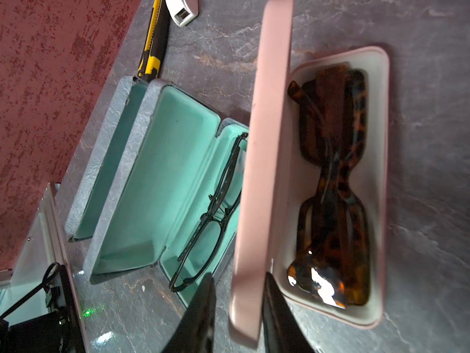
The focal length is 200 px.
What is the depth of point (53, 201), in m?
0.457
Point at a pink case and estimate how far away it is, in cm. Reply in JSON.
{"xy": [268, 209], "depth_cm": 8.9}
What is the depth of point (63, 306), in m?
0.341
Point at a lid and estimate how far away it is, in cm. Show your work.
Location: (274, 50)
Endpoints: (244, 170), (276, 174)
Apparent span = √((276 − 244)² + (174 − 170)²) = 32 px
Real span ≈ 1.5 cm
Distance from the camera = focal length × real span / apparent span = 200 × 1.5 / 32 = 9.4 cm
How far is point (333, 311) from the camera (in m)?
0.133
